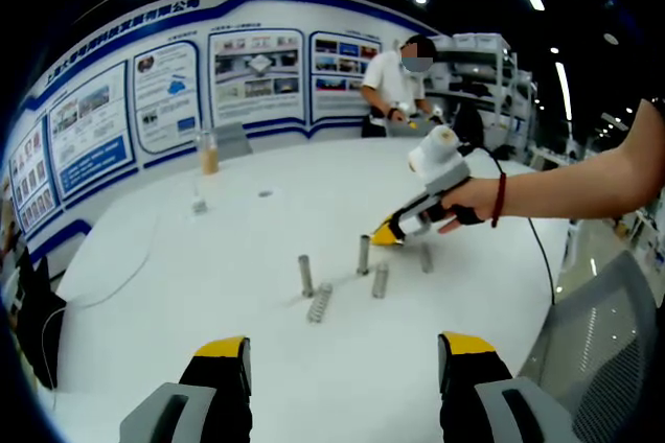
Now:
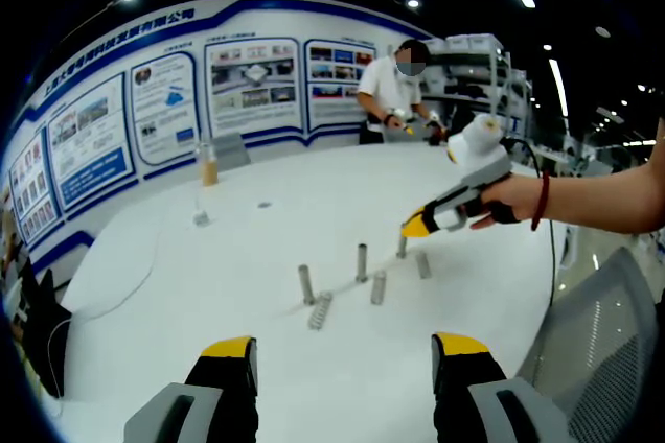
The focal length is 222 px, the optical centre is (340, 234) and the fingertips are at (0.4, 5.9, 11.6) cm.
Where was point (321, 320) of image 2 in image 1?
[321, 313]
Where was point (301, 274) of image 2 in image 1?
[301, 264]
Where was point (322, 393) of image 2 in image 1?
[321, 389]
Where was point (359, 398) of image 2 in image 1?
[359, 395]
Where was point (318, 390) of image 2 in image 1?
[317, 385]
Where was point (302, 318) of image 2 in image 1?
[301, 310]
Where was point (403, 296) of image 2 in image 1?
[405, 290]
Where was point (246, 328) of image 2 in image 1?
[243, 320]
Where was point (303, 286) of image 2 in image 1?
[303, 277]
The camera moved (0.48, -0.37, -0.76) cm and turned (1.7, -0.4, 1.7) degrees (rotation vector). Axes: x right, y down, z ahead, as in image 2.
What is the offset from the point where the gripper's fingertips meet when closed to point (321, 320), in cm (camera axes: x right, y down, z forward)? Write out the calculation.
In image 1: (321, 313)
Lens distortion: small
Corrected for the turn = (321, 313) rotated by (-1.7, 0.4, -1.7) degrees = (325, 321)
Shift in x = 325 - 321 = 4 px, too small to triangulate
Depth by eye ≈ 25.0 cm
Right of the camera ≈ -2.2 cm
Down from the camera ≈ 10.2 cm
From the fingertips = (right, down, depth) - fingertips = (-2.2, 10.2, 25.0) - (0.4, 5.9, 11.6) = (-2.6, 4.3, 13.4) cm
If I closed now, would that point be between the fingertips? no
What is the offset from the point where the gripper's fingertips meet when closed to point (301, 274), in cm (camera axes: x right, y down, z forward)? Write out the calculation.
In image 1: (301, 264)
Lens distortion: small
Corrected for the turn = (301, 264) rotated by (-1.7, 0.4, -1.7) degrees = (303, 272)
Shift in x = 303 - 301 = 2 px, too small to triangulate
Depth by eye ≈ 24.6 cm
Right of the camera = (x - centre x) * depth / focal length = (301 - 340) * 24.6 / 222 = -4.3 cm
Down from the camera = (y - centre y) * depth / focal length = (274 - 234) * 24.6 / 222 = 4.4 cm
From the fingertips = (right, down, depth) - fingertips = (-4.3, 4.4, 24.6) - (0.4, 5.9, 11.6) = (-4.7, -1.5, 13.0) cm
If I closed now, would that point be between the fingertips? no
